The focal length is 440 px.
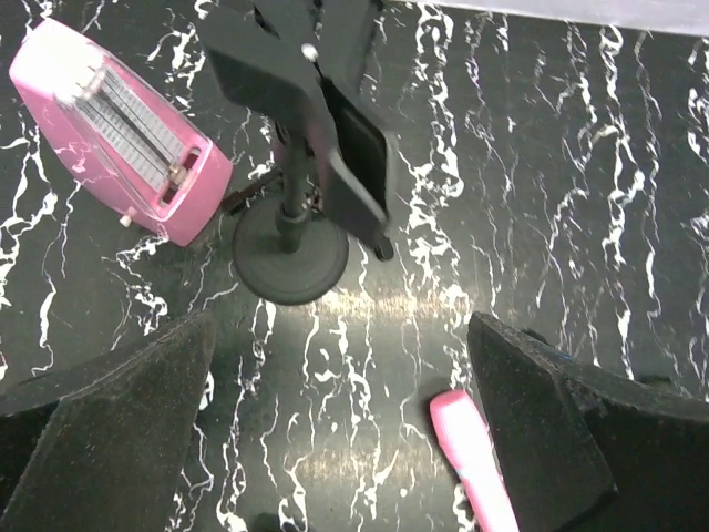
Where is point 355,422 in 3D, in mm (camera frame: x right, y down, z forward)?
(8, 144, 409)

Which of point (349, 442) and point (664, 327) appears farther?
point (664, 327)

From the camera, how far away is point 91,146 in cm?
25.4

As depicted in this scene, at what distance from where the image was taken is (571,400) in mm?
82

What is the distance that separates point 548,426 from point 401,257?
0.347 meters

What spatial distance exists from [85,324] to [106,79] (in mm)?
242

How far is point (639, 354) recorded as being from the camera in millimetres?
456

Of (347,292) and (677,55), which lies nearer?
(347,292)

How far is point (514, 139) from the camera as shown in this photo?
0.466 m

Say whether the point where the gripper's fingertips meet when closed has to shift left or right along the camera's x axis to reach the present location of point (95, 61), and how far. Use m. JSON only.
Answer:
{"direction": "left", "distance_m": 0.128}

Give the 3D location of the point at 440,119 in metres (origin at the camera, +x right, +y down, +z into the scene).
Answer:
(0.099, -0.159, 0.457)

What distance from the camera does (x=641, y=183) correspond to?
0.480 metres

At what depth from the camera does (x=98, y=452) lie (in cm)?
7.8

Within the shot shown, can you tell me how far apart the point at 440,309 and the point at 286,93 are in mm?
344

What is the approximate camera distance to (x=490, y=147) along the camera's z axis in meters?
0.461

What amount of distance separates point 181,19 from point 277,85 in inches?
15.81

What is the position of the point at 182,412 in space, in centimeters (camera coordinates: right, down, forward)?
(-4.5, 3.9, 11.8)

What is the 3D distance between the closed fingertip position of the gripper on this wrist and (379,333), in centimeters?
27.8

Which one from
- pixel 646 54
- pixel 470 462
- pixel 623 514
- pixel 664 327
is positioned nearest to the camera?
pixel 623 514

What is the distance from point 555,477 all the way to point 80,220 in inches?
17.01

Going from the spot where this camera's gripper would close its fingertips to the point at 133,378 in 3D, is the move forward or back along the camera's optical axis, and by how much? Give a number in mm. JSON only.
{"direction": "back", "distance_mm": 59}

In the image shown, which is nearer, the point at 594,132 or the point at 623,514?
the point at 623,514

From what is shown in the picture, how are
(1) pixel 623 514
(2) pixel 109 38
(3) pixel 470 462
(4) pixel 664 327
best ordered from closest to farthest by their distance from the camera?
(1) pixel 623 514, (3) pixel 470 462, (2) pixel 109 38, (4) pixel 664 327

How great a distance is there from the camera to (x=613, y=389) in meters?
0.081

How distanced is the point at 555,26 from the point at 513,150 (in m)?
0.163

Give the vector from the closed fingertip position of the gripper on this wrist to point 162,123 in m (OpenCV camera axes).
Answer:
(-0.124, -0.118, 0.145)

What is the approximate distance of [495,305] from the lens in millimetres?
441
